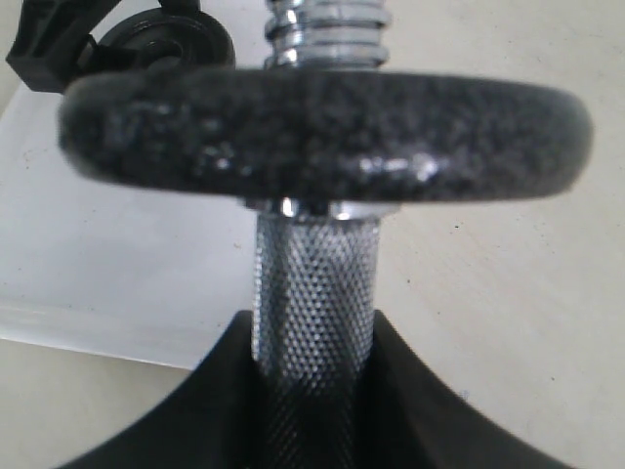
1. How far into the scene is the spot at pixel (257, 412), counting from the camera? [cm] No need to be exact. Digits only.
9
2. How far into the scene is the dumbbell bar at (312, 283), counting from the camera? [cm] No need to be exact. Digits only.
8
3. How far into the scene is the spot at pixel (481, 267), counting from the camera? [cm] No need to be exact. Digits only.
25
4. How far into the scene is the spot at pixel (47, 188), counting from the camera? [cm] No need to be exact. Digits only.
28
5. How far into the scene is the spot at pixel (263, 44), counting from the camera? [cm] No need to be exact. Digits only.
33
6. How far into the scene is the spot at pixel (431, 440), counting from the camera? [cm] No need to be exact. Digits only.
6
